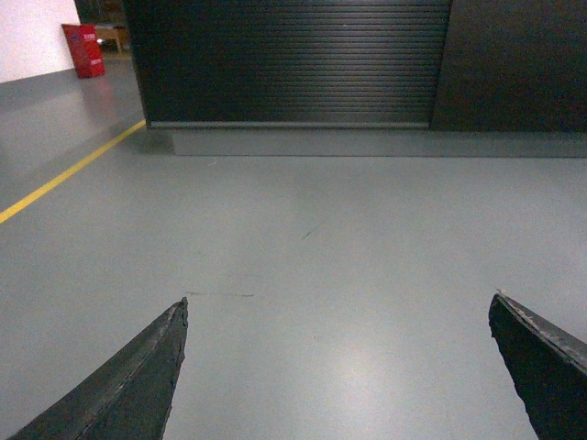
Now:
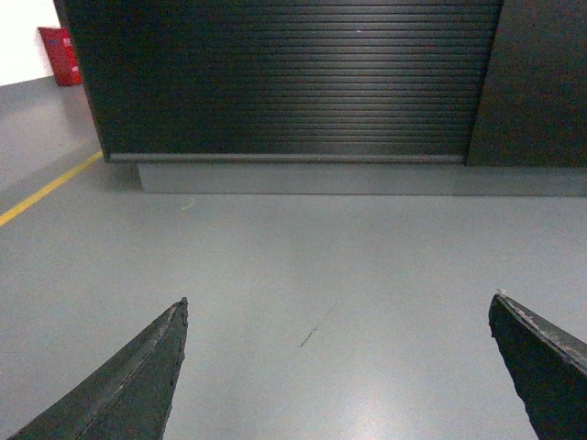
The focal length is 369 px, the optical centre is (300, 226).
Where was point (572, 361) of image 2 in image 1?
on the gripper
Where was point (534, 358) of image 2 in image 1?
on the gripper
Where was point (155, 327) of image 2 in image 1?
on the gripper
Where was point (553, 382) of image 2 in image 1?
on the gripper
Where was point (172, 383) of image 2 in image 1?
on the gripper
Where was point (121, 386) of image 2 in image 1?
on the gripper
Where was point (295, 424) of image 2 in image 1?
[300, 311]
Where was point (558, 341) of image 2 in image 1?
on the gripper
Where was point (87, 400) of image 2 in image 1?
on the gripper
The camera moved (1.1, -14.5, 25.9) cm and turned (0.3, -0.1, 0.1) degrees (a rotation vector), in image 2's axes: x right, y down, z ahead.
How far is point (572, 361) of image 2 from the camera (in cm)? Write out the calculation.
Match in image 1: it moves with the camera, so can't triangulate
Depth by eye ≈ 7.2 cm
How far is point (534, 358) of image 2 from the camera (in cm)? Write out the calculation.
Match in image 1: it moves with the camera, so can't triangulate
Depth by eye ≈ 8.0 cm
